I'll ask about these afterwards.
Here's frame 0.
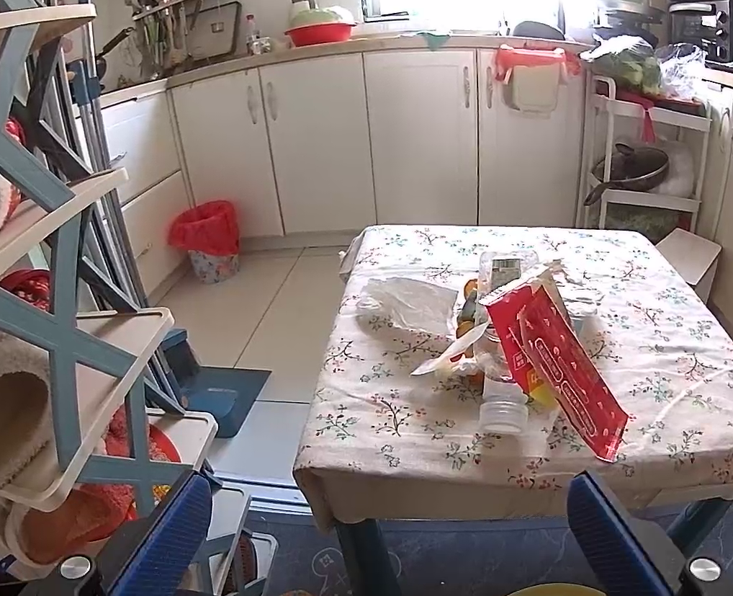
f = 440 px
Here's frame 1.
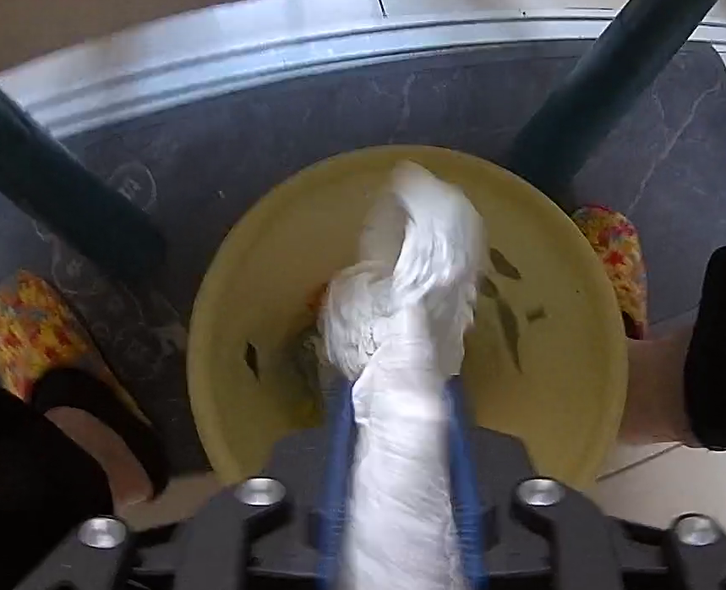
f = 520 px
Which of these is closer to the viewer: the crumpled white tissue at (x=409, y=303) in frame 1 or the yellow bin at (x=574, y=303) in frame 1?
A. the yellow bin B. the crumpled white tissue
B. the crumpled white tissue
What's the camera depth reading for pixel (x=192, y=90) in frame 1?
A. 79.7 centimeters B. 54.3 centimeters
B. 54.3 centimeters
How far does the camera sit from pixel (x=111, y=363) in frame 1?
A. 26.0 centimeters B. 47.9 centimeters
B. 47.9 centimeters
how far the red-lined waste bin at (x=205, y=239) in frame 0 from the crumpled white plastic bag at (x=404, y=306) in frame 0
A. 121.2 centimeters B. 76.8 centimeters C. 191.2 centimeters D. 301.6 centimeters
A. 121.2 centimeters
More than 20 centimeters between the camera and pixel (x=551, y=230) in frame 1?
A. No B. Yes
B. Yes
